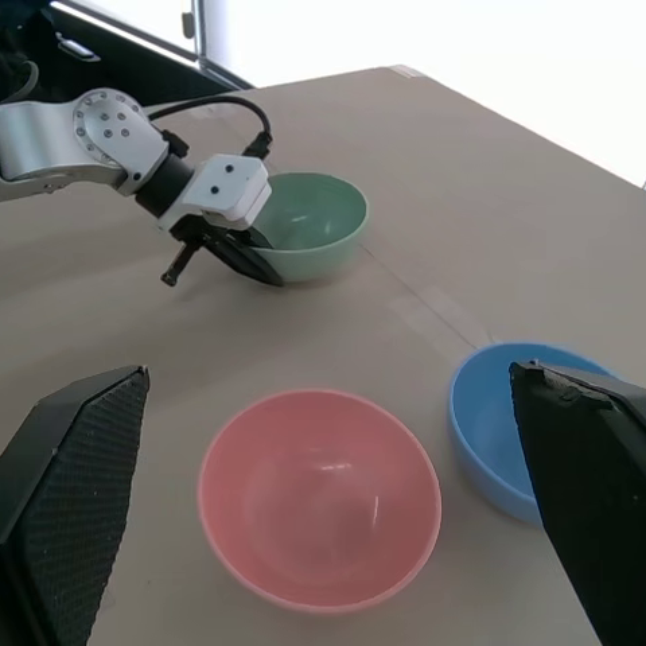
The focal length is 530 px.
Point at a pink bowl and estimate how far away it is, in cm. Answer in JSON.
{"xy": [319, 491], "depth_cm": 33.7}
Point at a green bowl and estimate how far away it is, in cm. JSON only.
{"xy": [312, 218], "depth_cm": 51.9}
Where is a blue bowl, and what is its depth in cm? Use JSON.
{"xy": [481, 400], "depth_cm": 36.3}
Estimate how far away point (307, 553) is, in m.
0.31
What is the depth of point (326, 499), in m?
0.33
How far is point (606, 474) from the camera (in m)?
0.07
